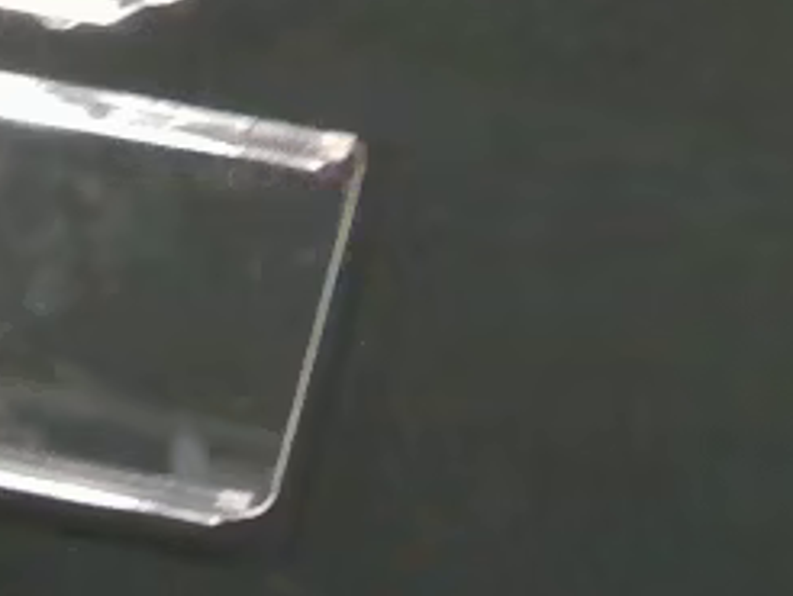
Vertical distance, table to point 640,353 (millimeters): 0
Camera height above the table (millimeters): 409
